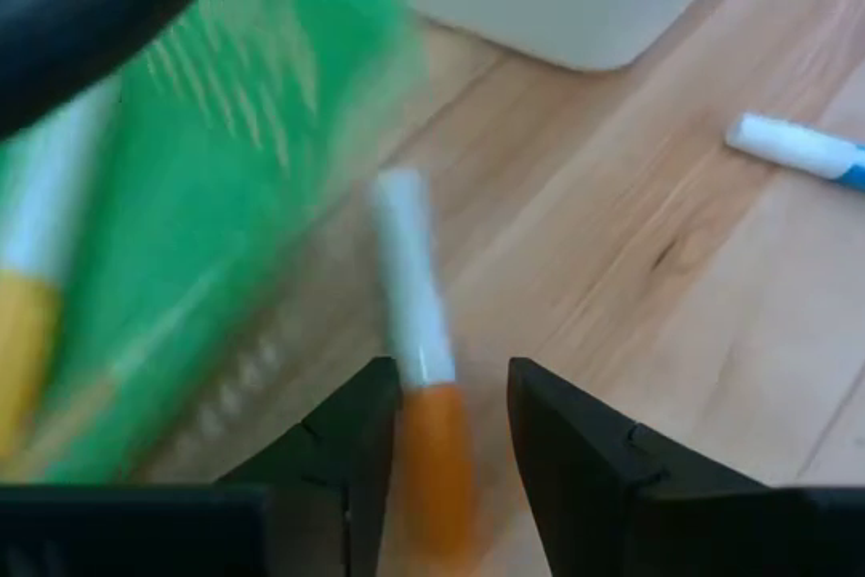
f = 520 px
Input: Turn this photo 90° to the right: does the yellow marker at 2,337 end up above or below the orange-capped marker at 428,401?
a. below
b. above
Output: b.
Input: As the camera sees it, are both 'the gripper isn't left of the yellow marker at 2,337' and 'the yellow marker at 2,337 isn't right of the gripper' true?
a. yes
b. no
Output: a.
